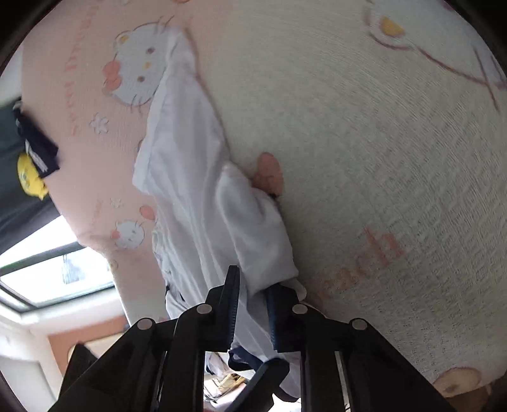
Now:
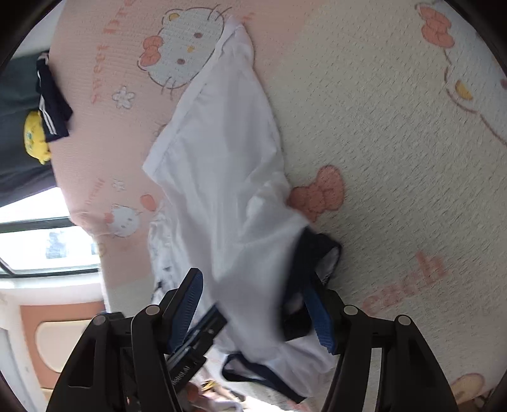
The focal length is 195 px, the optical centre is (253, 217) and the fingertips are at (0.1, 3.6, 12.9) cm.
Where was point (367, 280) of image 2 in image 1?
[318, 264]
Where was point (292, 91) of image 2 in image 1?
[226, 87]
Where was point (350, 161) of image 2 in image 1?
[282, 144]
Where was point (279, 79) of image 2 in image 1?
[215, 78]
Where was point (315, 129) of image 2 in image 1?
[249, 119]
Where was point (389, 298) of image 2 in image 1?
[345, 281]
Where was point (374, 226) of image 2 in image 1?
[315, 206]
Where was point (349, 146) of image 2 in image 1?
[279, 128]
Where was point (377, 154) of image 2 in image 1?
[305, 130]
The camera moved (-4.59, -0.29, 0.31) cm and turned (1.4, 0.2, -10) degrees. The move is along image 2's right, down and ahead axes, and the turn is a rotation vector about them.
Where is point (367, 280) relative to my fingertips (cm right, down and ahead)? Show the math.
In image 1: (318, 264)
Lens distortion: too large to triangulate
Estimated depth ≈ 12.9 cm
Right of the camera ≈ 9.0 cm
Down from the camera ≈ 5.0 cm
Offset = (right, down, depth) - fingertips = (9.0, 5.0, 12.9) - (0.1, 3.6, 12.9) = (8.9, 1.4, 0.0) cm
Is that point where the fingertips would close? no
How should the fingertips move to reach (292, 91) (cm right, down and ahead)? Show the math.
In image 1: (226, 87)
Lens distortion: too large to triangulate
Estimated depth ≈ 17.1 cm
Right of the camera ≈ 4.1 cm
Down from the camera ≈ -13.1 cm
Offset = (right, down, depth) - fingertips = (4.1, -13.1, 17.1) - (0.1, 3.6, 12.9) = (4.0, -16.7, 4.2) cm
Is that point where the fingertips would close? no
